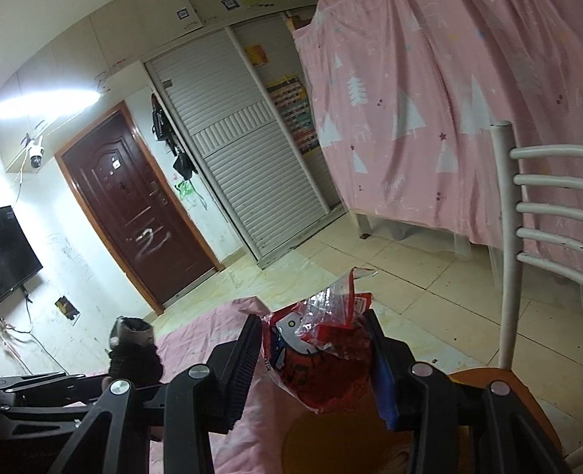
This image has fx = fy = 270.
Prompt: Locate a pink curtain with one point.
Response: (463, 105)

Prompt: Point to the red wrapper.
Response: (321, 362)

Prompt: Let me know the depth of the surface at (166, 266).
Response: I'd estimate 257 cm.

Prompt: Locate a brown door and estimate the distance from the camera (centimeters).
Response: (139, 225), 240 cm

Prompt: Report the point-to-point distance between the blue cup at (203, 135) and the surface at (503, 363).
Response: The camera can't see the blue cup from here.

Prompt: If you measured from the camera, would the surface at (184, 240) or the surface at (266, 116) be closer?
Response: It's the surface at (266, 116).

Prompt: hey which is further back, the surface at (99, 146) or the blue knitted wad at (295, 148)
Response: I can't find the blue knitted wad in this picture.

